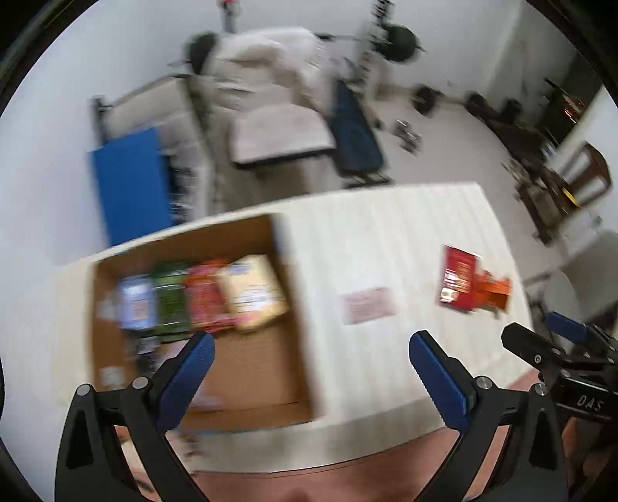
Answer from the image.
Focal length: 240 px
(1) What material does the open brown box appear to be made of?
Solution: Cardboard
(2) Along the viewing direction, how far away is the red packet @ (458, 278)?
Solution: about 14.2 inches
(3) What's the distance to the small pink card @ (367, 305) from the camera position?
Solution: about 14.0 inches
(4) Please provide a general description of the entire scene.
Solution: A pale table stands in a white-walled room, holding an open box with several colourful packages and a few loose items to its right. Behind the table are seats, a blue panel and exercise equipment, including a barbell and a bench. Black gripper parts with blue pads are visible along the lower edge of the view.
(5) For the weight bench @ (355, 135) and the blue panel @ (131, 182), which is farther from the camera?
Solution: the weight bench
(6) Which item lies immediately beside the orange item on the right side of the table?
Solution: A red packet
(7) The grey armchair @ (278, 131) vs the orange packet @ (496, 292): is the first one farther from the camera?
Solution: yes
